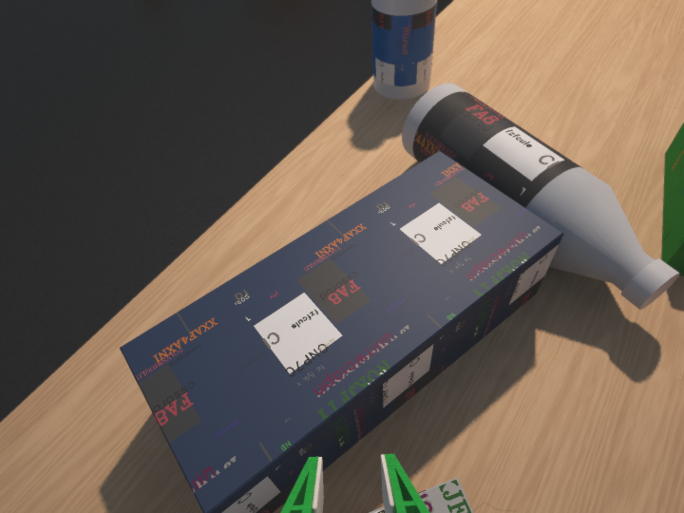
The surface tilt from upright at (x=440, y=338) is 0 deg.
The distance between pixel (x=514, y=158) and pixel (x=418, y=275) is 0.119 m.
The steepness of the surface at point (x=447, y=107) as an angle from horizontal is 18 deg.
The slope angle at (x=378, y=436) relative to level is 0 deg.
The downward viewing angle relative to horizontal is 52 deg.
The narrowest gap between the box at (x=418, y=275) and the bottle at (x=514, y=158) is 0.005 m.
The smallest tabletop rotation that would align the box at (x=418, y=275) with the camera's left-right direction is 37 deg.
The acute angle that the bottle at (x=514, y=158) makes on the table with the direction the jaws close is 60 deg.
